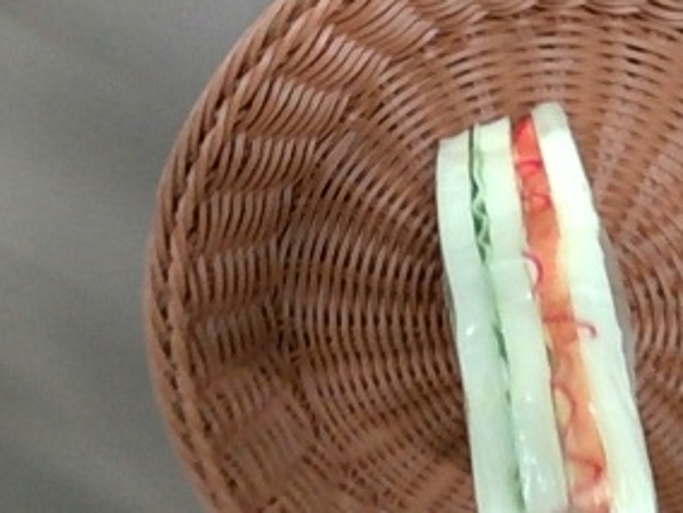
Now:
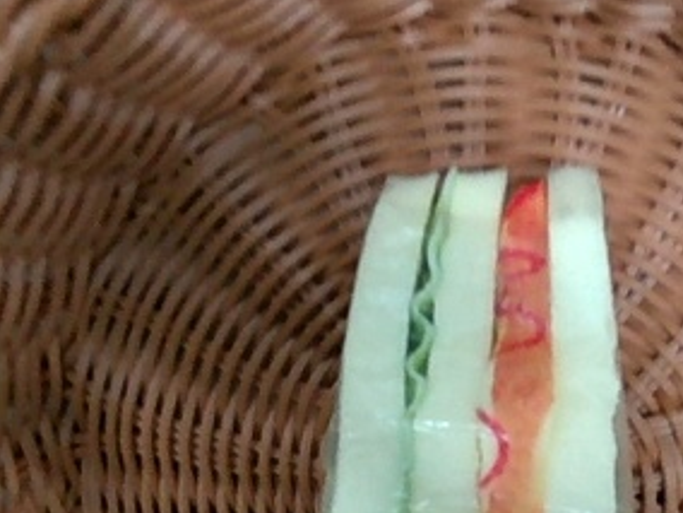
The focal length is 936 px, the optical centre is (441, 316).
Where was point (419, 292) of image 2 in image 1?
[474, 200]
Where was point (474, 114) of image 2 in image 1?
[481, 88]
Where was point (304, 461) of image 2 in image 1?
[435, 329]
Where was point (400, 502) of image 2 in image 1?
[492, 310]
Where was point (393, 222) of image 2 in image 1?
[449, 165]
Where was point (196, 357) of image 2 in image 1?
[353, 283]
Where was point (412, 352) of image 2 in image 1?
[478, 233]
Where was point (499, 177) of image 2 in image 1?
[504, 122]
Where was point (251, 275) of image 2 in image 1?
[373, 222]
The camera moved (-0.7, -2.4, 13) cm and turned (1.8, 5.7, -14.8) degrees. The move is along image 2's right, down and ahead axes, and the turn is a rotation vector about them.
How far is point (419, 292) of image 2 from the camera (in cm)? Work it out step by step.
In image 1: (474, 200)
Lens distortion: small
With the camera's turn undone = (474, 200) rotated by (-1.8, -5.7, 14.8) degrees = (407, 230)
Parallax in y = 230 - 292 = -62 px
Pixels from centre = 230 - 316 = -86 px
Depth = (focal length · move down - pixels from centre · move ahead) / parallax = (936 · (-2.4) - (-86) · 13) / (-62) = (-2246.4 - (-1118)) / (-62) = -1128.4 / (-62) = 18.2 cm
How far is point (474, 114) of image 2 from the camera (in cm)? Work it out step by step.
In image 1: (481, 88)
Lens distortion: small
With the camera's turn undone = (481, 88) rotated by (-1.8, -5.7, 14.8) degrees = (442, 125)
Parallax in x = 442 - 474 = -32 px
Pixels from centre = 442 - 441 = 1 px
Depth = (focal length · move right - pixels from centre · move ahead) / parallax = (936 · (-0.7) - 1 · 13) / (-32) = (-655.2 - 13) / (-32) = -668.2 / (-32) = 20.9 cm
